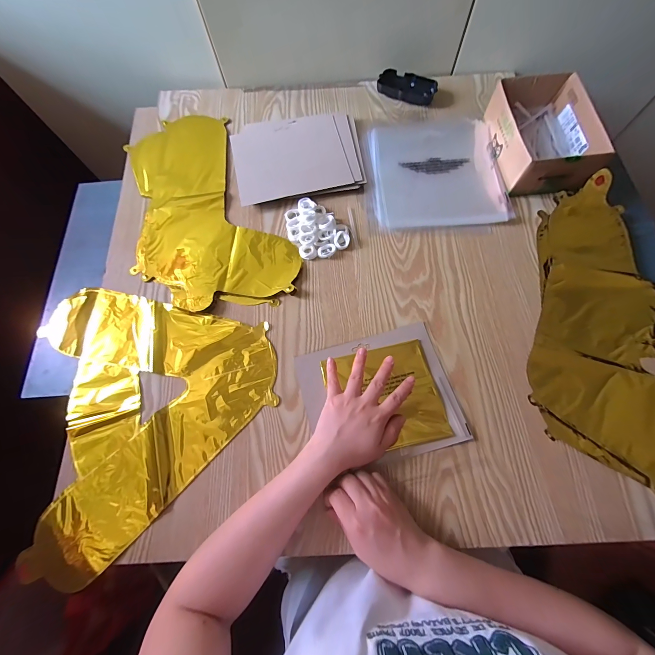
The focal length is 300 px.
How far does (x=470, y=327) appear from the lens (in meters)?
0.43

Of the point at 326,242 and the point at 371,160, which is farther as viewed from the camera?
the point at 371,160

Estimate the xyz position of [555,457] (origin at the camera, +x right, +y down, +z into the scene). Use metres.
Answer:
(0.282, 0.161, 0.373)

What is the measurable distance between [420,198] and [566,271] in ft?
0.82

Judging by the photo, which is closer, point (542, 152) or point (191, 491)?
point (191, 491)

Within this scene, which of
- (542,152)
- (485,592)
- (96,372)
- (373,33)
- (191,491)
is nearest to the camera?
(485,592)

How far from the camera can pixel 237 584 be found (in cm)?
29.9

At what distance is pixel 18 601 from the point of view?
0.71 meters

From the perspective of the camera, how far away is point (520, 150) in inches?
18.09

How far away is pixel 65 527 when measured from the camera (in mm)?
369

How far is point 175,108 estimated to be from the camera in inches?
23.87

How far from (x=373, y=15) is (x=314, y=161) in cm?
31.8

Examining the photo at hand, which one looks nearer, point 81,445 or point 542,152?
point 81,445

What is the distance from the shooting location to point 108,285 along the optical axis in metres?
0.48

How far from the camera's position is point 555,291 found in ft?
1.47

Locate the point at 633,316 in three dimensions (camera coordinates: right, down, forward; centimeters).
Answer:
(44.0, -1.6, 43.2)

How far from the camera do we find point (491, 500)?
1.177 ft

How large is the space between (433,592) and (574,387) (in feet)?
1.01

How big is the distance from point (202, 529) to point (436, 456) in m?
0.30

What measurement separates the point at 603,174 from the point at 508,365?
13.99 inches

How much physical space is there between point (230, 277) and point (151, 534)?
0.35m

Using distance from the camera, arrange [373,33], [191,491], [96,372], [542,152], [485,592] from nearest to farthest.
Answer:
[485,592], [191,491], [96,372], [542,152], [373,33]

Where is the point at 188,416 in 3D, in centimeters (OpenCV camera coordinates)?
(-18.5, 12.0, 40.2)
